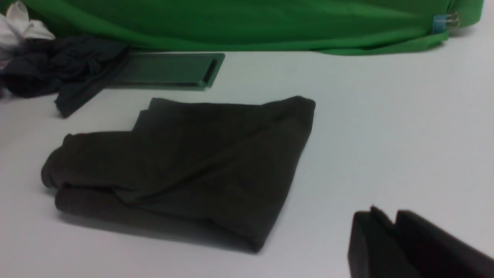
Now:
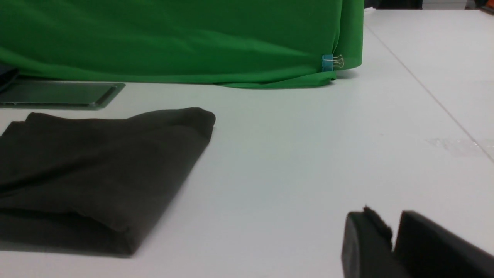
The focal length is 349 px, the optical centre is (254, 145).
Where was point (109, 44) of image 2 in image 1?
[208, 16]
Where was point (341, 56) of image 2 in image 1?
[457, 14]
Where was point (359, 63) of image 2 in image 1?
[478, 19]
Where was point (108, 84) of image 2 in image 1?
[209, 56]
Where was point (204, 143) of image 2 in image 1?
[306, 134]
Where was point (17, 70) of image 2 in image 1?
[130, 47]
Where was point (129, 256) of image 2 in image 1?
[255, 253]
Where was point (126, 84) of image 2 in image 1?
[225, 54]
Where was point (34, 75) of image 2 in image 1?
[145, 48]
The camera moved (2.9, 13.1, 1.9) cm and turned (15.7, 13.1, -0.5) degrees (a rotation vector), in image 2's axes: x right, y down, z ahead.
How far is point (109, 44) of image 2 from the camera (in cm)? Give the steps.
Same point in image 1: (208, 16)
Lens distortion: small
Corrected for the turn = (208, 16) rotated by (-15.7, -13.1, 0.5) degrees = (129, 112)
Parallax in y = 112 - 44 = 68 px
Pixels from centre = 112 - 145 = -33 px
Depth = (focal length × move down - pixels from centre × move ahead) / parallax = (349 × 13.1 - (-33) × 1.9) / 68 = (4571.9 - (-62.7)) / 68 = 4634.6 / 68 = 68.2 cm
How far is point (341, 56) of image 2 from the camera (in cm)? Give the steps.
Same point in image 1: (457, 14)
Lens distortion: small
Corrected for the turn = (457, 14) rotated by (-15.7, -13.1, 0.5) degrees = (354, 124)
Parallax in y = 124 - 56 = 68 px
Pixels from centre = 124 - 145 = -21 px
Depth = (focal length × move down - pixels from centre × move ahead) / parallax = (349 × 13.1 - (-21) × 1.9) / 68 = (4571.9 - (-39.9)) / 68 = 4611.8 / 68 = 67.8 cm
